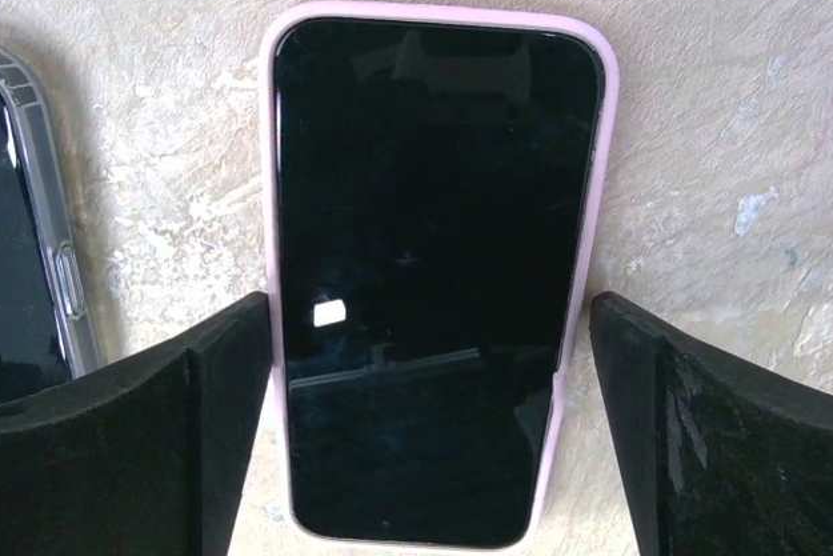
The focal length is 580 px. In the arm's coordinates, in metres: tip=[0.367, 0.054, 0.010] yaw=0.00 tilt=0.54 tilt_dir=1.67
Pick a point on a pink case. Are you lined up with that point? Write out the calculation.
Pink case: at (436, 263)
Where the gripper would land: (432, 304)
Gap right in the picture ≈ 0.001 m
Gap up in the picture ≈ 0.014 m
Picture right, in the arm's axes = (cos(yaw), sin(yaw)) = (cos(0.00), sin(0.00)) = (1.000, 0.000)
Picture up, in the arm's axes = (-sin(yaw), cos(yaw)) = (0.000, 1.000)
Move = gap right × picture right + gap up × picture up = 0.001 × (1.000, 0.000) + 0.014 × (0.000, 1.000) = (0.001, 0.014) m
Target = tip + move = (0.367, 0.054) + (0.001, 0.014) = (0.368, 0.068) m
Distance to move = √(0.001² + 0.014²) = 0.014 m
Lined up (within 0.02 m)? 0.014 < 0.02, so yes
